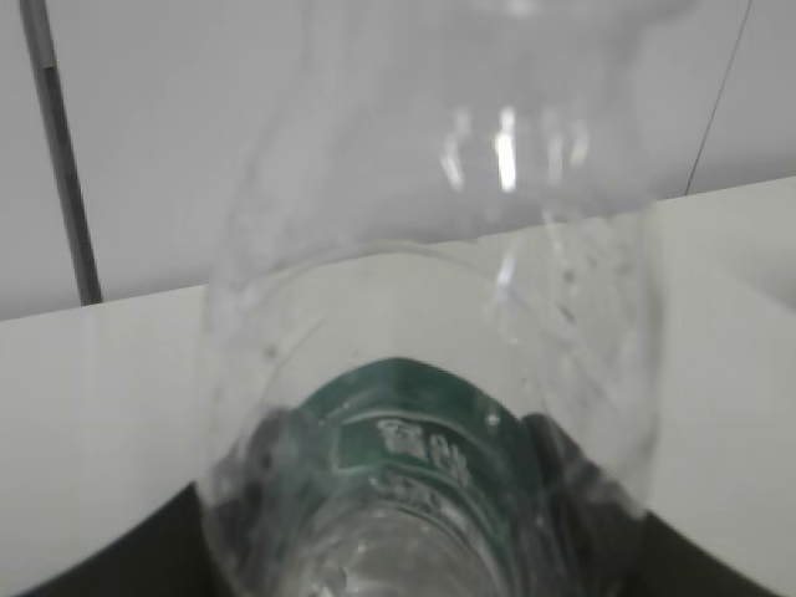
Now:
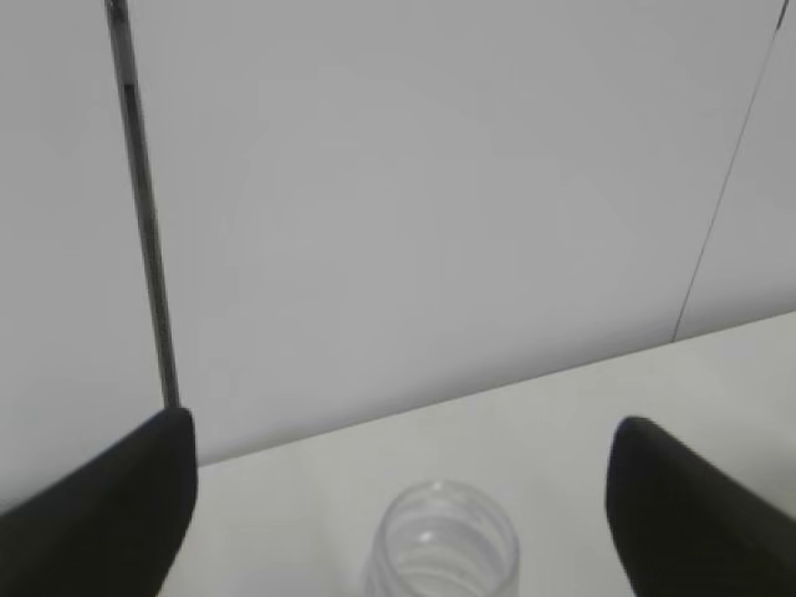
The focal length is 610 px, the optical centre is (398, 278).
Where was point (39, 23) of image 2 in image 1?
out of view
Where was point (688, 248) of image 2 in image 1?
[707, 85]
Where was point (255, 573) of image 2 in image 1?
[189, 414]
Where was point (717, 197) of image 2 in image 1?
[741, 19]
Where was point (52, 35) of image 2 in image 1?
out of view
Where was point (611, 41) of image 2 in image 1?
out of view
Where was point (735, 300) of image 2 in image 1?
[750, 163]
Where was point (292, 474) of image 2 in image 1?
[242, 314]
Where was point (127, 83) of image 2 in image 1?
out of view
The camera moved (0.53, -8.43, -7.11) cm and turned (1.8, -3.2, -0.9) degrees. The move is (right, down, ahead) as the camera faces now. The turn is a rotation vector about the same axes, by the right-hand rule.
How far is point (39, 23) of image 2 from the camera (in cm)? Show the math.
Match in image 1: out of view, so can't triangulate
Depth ≈ 22.5 cm
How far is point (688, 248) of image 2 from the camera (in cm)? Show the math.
Match in image 1: (707, 85)
Lens distortion: small
Without the rotation = (707, 85) rotated by (-1.8, 3.2, 0.9) degrees = (751, 106)
Disparity in y = 106 − 248 = -142 px
Pixels from centre = 106 − 278 = -172 px
Depth = (focal length × move down − pixels from centre × move ahead) ÷ disparity = (610 × (-8.43) − (-172) × (-7.11)) ÷ (-142) = (-5142.3 − 1222.92) ÷ (-142) = -6365.22 ÷ (-142) = 44.8 cm
